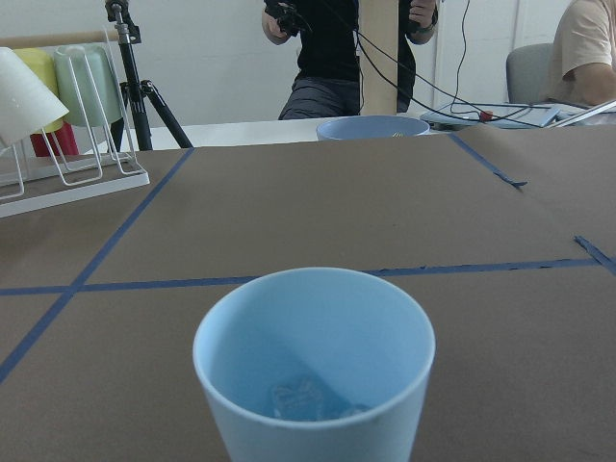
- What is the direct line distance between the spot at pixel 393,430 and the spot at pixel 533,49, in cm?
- The distance is about 189.6 cm.
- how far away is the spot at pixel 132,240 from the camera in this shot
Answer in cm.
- Somewhere near 41.4 cm.
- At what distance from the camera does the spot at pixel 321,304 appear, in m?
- Depth: 0.181 m.
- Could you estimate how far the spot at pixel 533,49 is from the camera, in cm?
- Depth: 166.4 cm.
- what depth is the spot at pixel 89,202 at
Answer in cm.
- The camera is 51.0 cm from the spot at pixel 89,202.
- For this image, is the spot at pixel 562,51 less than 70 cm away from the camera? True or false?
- False.
